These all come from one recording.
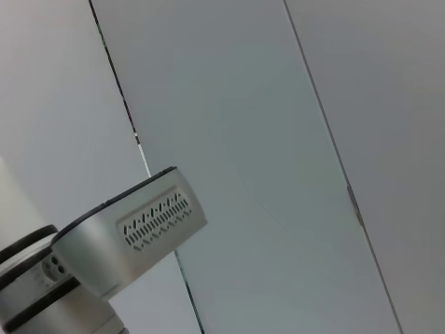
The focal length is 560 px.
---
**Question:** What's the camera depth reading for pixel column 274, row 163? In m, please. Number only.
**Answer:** 0.729

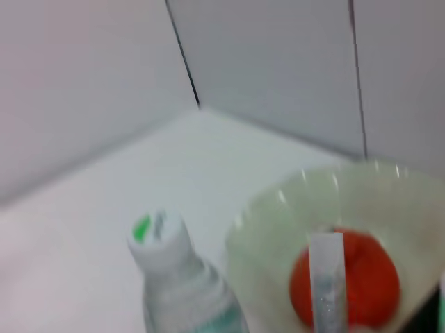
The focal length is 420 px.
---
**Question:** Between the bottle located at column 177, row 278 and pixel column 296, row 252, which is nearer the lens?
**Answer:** bottle located at column 177, row 278

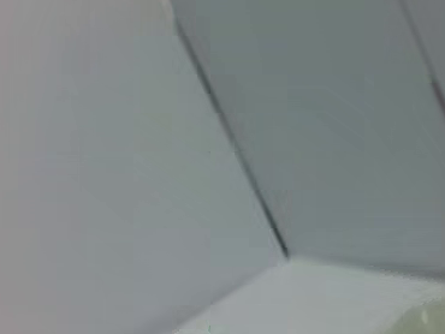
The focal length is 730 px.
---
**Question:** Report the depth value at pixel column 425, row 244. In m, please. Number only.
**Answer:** 0.742

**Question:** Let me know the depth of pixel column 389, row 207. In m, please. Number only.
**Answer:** 0.762

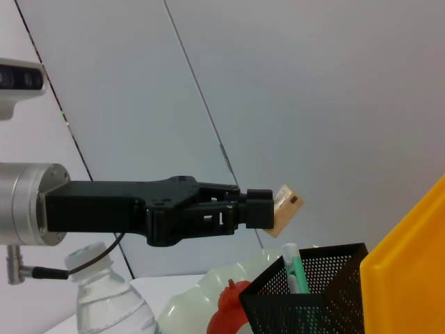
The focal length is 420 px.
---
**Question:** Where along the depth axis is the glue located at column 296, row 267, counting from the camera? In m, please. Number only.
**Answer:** 0.338

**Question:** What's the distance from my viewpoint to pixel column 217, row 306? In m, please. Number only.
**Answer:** 0.529

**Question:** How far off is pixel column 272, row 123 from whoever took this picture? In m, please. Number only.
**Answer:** 0.583

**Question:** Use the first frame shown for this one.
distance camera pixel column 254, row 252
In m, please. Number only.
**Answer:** 0.802

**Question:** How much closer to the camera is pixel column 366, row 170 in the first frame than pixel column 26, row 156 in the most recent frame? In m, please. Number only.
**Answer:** 0.248

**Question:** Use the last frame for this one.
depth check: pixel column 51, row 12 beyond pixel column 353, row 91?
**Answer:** yep

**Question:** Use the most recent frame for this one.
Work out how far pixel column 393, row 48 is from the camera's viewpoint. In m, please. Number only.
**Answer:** 0.453

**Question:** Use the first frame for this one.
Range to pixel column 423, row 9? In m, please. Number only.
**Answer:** 0.529

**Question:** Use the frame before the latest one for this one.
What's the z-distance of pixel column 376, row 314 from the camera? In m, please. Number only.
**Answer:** 0.732

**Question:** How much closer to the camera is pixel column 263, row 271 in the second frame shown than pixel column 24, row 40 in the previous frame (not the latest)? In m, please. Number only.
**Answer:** 0.489

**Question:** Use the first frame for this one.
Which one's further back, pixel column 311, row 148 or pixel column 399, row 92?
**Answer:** pixel column 311, row 148

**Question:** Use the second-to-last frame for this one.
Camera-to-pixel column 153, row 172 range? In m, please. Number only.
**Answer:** 0.951

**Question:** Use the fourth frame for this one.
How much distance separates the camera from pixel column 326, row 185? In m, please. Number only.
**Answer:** 0.559

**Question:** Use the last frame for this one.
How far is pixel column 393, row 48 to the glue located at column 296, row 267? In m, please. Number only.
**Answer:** 0.267

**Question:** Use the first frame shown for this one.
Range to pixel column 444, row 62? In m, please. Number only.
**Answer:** 0.523

